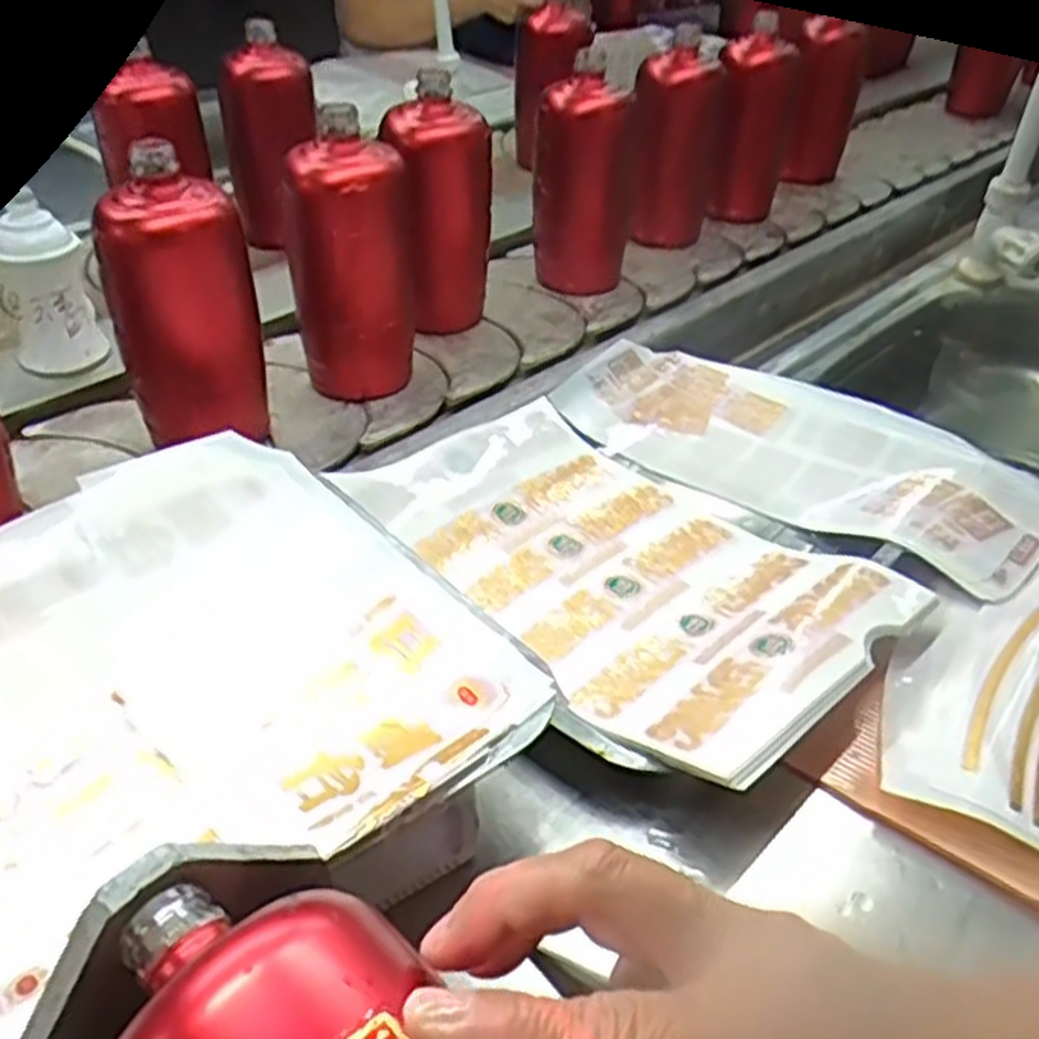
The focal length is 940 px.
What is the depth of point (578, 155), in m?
0.78
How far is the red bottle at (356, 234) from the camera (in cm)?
65.2
